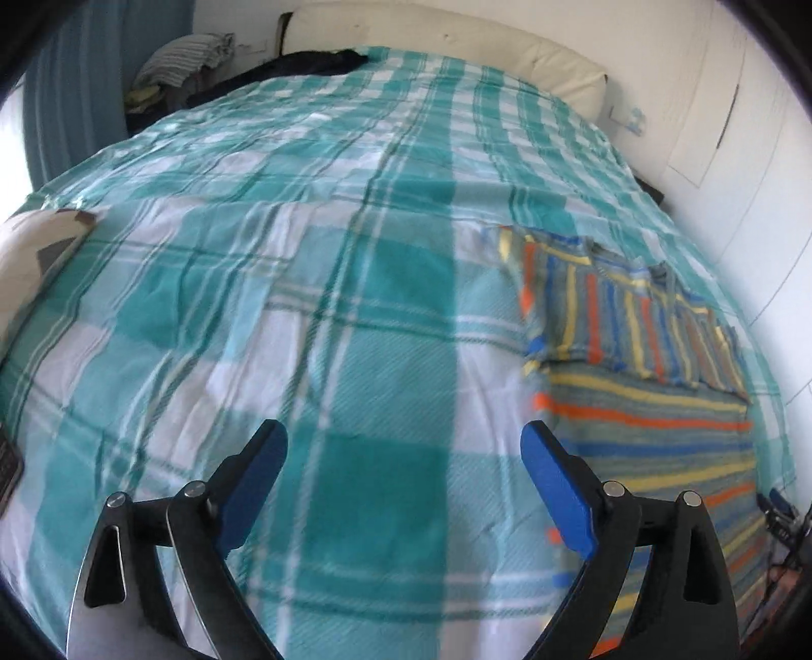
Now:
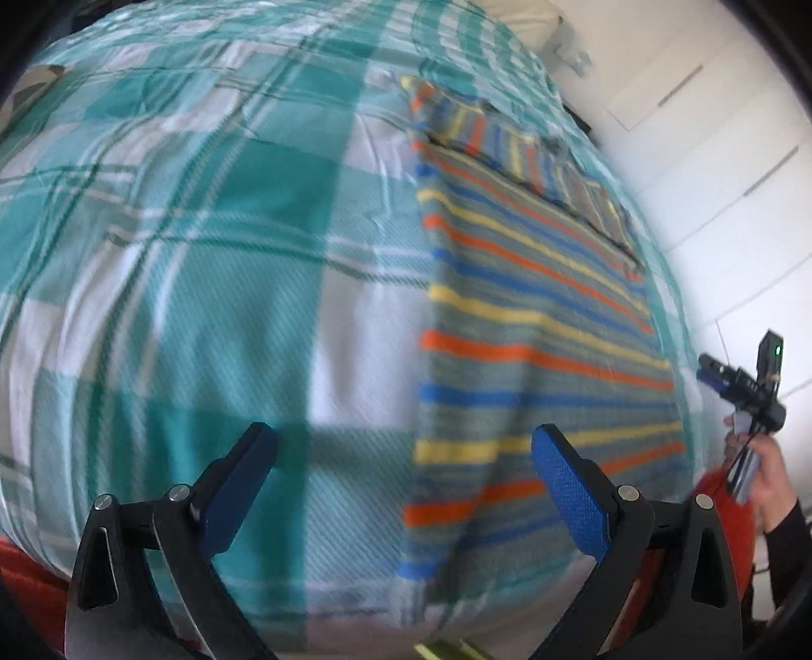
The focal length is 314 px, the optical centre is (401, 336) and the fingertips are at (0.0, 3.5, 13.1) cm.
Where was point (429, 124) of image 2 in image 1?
[545, 334]
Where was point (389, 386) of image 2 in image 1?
out of view
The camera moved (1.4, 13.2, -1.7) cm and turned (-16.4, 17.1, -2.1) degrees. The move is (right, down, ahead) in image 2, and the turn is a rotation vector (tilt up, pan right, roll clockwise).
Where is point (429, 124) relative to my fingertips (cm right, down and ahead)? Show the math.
Same point in image 1: (545, 334)
Lens distortion: too large to triangulate
Estimated depth ~ 23.5 cm
Right of the camera ~ 2.6 cm
Down from the camera ~ -19.2 cm
Offset = (right, down, depth) - fingertips = (2.6, -19.2, 23.5) - (0.0, 3.5, 13.1) = (2.6, -22.7, 10.4) cm
Would the fingertips close on that exact spot? no
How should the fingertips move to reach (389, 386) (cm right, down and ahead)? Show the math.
Same point in image 1: out of view, so can't triangulate
Estimated depth ~ 13.7 cm
Right of the camera = (x - centre x) * depth / focal length = (389 - 401) * 13.7 / 314 = -0.5 cm
Down from the camera = (y - centre y) * depth / focal length = (386 - 336) * 13.7 / 314 = 2.2 cm
Offset = (right, down, depth) - fingertips = (-0.5, 2.2, 13.7) - (0.0, 3.5, 13.1) = (-0.5, -1.3, 0.6) cm
Would the fingertips close on that exact spot? maybe
